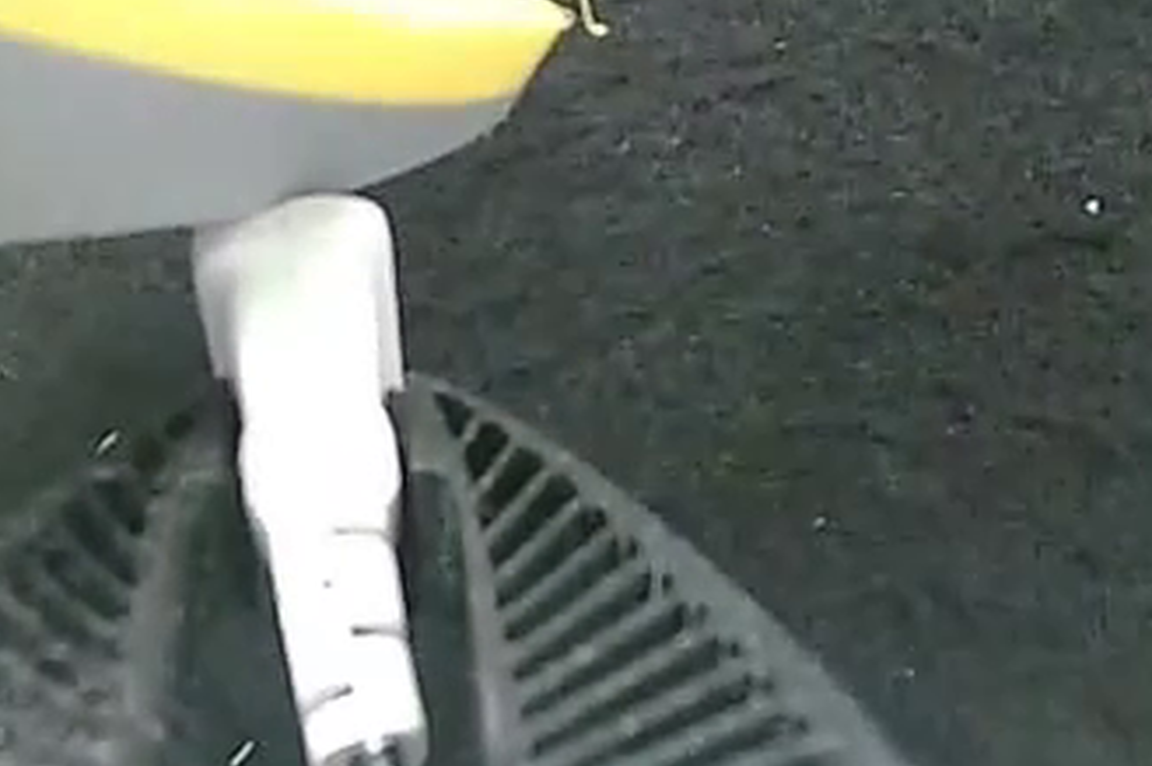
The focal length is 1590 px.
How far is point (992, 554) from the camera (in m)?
0.187
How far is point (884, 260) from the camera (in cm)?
20.4
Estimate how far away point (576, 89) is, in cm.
21.4
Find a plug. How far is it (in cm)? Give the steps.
Location: (299, 316)
Endpoints: (284, 204), (375, 749)
Span in the image = √((375 - 284)² + (749 - 204)²) = 553 px
True span ≈ 4.0 cm
Distance = focal length · true span / span in the image = 1590 · 4.0 / 553 = 11.5 cm
